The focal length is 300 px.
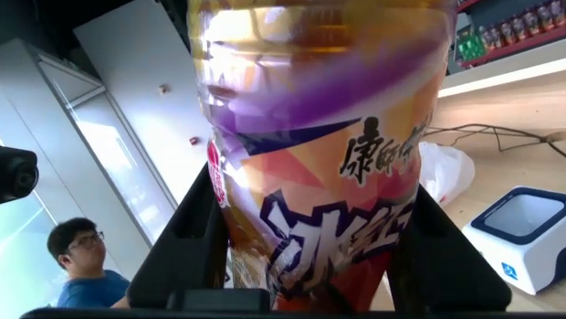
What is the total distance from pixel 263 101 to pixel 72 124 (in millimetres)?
2928

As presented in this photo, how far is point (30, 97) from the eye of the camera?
7.657 feet

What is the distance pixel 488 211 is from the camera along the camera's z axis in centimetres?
40.0

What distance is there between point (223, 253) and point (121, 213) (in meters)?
2.79

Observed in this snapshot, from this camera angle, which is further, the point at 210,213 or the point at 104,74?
the point at 104,74

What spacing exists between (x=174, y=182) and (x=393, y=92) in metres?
3.90

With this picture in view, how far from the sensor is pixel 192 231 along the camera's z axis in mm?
84

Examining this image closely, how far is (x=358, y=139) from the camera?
0.208 ft

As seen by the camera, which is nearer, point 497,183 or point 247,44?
point 247,44

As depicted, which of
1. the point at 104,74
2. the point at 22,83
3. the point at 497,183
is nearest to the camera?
the point at 497,183

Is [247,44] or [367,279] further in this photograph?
[367,279]

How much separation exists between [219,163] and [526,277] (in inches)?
15.34

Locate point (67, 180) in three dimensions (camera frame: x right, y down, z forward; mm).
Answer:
(-1763, 171, 2388)

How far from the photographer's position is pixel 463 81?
68.0 cm

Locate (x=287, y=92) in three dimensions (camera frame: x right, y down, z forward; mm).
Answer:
(1, -13, 58)

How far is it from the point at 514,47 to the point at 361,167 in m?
2.33

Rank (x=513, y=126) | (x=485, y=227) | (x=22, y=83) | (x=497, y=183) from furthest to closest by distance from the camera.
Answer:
1. (x=22, y=83)
2. (x=513, y=126)
3. (x=497, y=183)
4. (x=485, y=227)

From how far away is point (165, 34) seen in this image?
11.768ft

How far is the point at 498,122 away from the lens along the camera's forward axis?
75.2cm

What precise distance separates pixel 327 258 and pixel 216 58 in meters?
0.06

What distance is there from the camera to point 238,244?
8.6 centimetres

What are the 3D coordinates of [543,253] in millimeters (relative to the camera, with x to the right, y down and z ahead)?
(276, 100, 318)

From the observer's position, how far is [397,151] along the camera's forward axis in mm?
68
